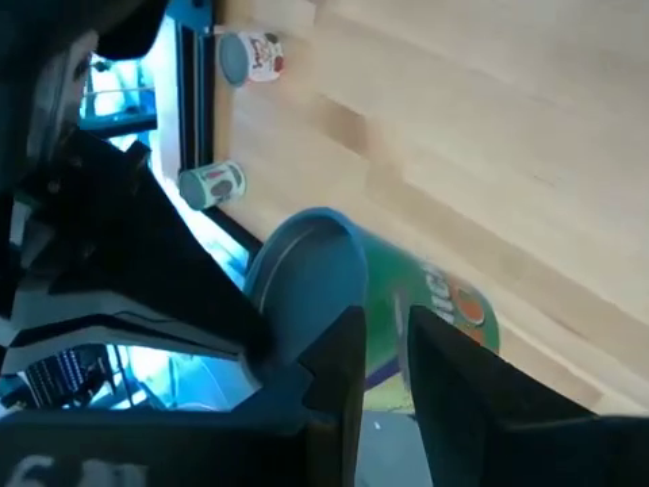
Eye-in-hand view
> Planning a pinch grasp: is the can at pixel (x=250, y=49) narrower than the 4 centimetres finger gap?
A. No B. Yes
A.
